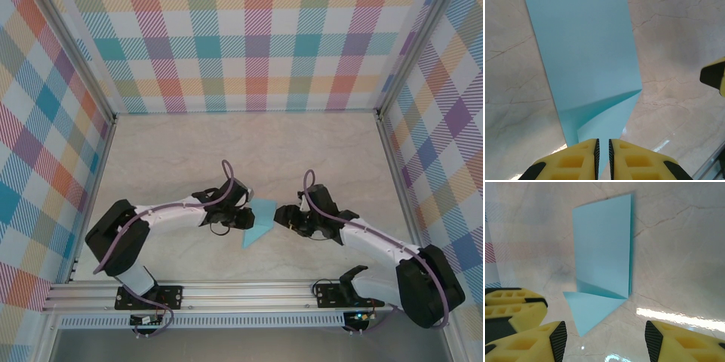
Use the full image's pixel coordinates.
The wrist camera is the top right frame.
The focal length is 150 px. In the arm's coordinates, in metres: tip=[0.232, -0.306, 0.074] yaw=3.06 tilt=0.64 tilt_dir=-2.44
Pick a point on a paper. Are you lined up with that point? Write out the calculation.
Paper: pixel (586, 67)
Going straight down, the gripper lands at: (576, 126)
Error right in the image: about 0.009 m
Error up in the image: about 0.056 m
Image right, in the arm's axes = (cos(yaw), sin(yaw)) = (cos(3.06), sin(3.06)) = (-0.997, 0.082)
Image up, in the arm's axes = (-sin(yaw), cos(yaw)) = (-0.082, -0.997)
Move = error right * image right + error up * image up = 0.009 * (-0.997, 0.082) + 0.056 * (-0.082, -0.997) = (-0.014, -0.055) m
Target = tip + move = (0.232, -0.306) + (-0.014, -0.055) = (0.218, -0.361) m
Distance to move = sqrt((-0.014)^2 + (-0.055)^2) = 0.057 m
Lined up (within 0.02 m)? 0.057 >= 0.02, so no
